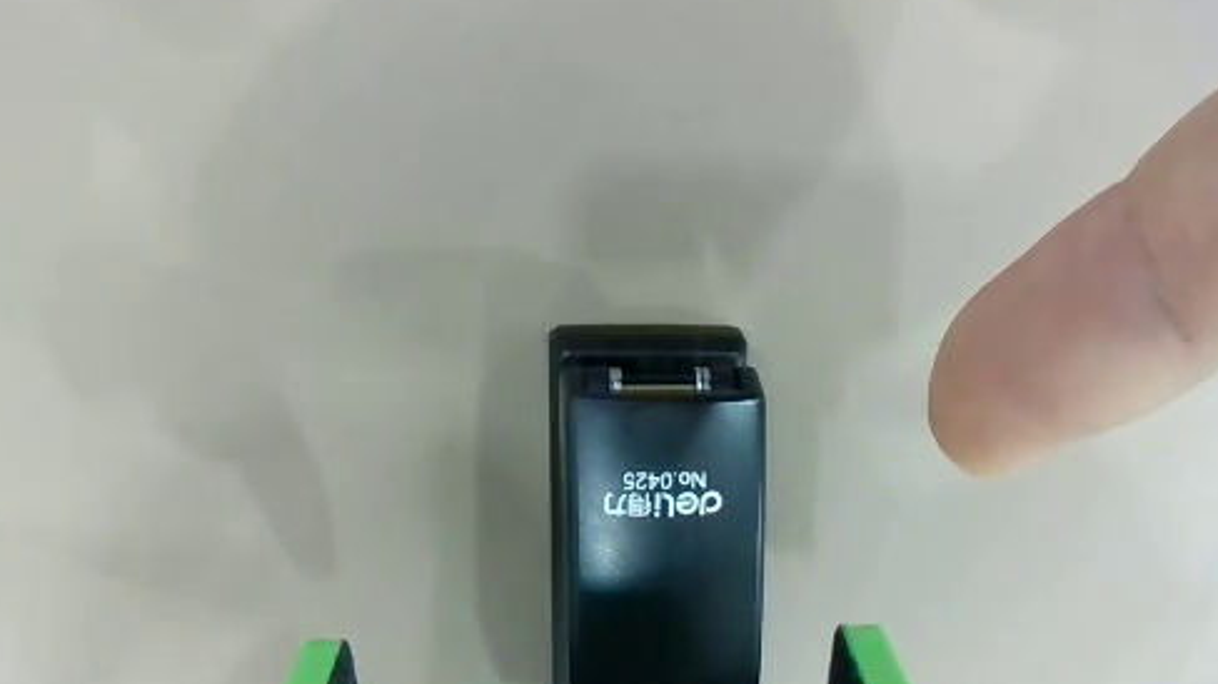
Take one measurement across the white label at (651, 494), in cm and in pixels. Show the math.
True size ≈ 1.5 cm
Endpoints: (607, 494), (720, 494)
Size in the image = 720 − 607 = 113 px
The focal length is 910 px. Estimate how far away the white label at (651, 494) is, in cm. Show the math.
Depth = focal length × true size / size in the image = 910 × 1.5 / 113 = 12.1 cm
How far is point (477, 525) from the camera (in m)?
0.164
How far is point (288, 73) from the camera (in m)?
0.136
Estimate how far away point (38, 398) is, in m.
0.155
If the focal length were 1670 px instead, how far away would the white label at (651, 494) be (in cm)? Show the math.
Depth = focal length × true size / size in the image = 1670 × 1.5 / 113 = 22.2 cm
